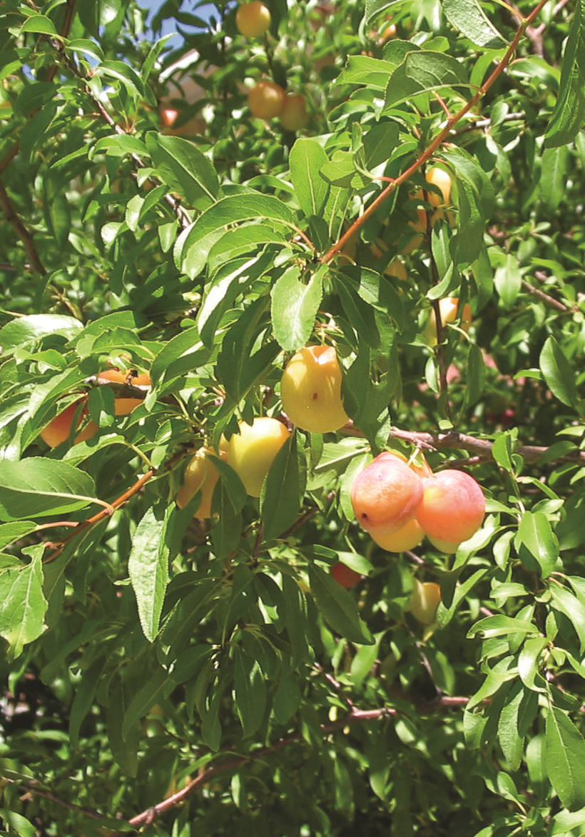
A ruler laid along the fruit cluster at pixel 416,503 would read about 2.6 in.
The camera is separated from the green leaf at pixel 150,567 by 20.6 in.
The width across the green leaf at pixel 150,567 works out to 0.7 in.
In the real world, the longest dimension of the green leaf at pixel 150,567 is about 2.4 in.
In the real scene, the fruit cluster at pixel 416,503 and the green leaf at pixel 150,567 are separated by 5.2 in, point to point.
